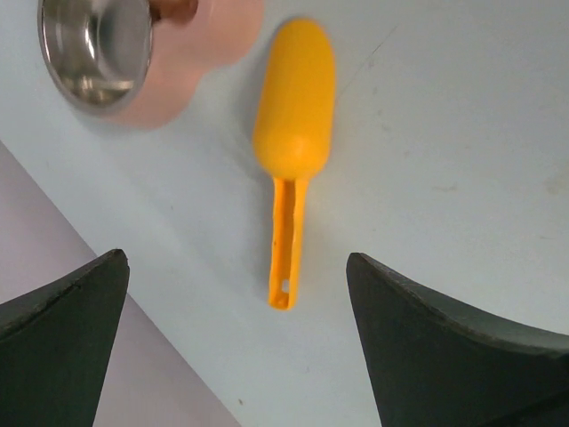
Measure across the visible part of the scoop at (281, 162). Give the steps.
Real size ~ 4.9 cm
Edges: (258, 160), (322, 167)
Size in the image = sqrt((322 - 258)**2 + (167 - 160)**2) = 64 px
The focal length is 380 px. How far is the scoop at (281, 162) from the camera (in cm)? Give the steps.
Depth = focal length * real size / size in the image = 380 * 4.9 / 64 = 29.1 cm
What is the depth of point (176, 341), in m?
0.45
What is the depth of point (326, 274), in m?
0.33
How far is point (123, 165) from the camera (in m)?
0.41
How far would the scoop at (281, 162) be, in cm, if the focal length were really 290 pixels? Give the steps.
Depth = focal length * real size / size in the image = 290 * 4.9 / 64 = 22.2 cm
